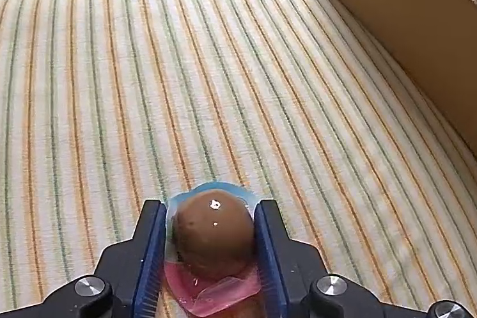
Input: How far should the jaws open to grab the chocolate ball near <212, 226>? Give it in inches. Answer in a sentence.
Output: Width-wise, the chocolate ball near <212, 226> comes in at 1.0 inches.
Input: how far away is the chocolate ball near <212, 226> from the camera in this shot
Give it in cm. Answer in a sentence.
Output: The chocolate ball near <212, 226> is at a depth of 11.0 centimeters.
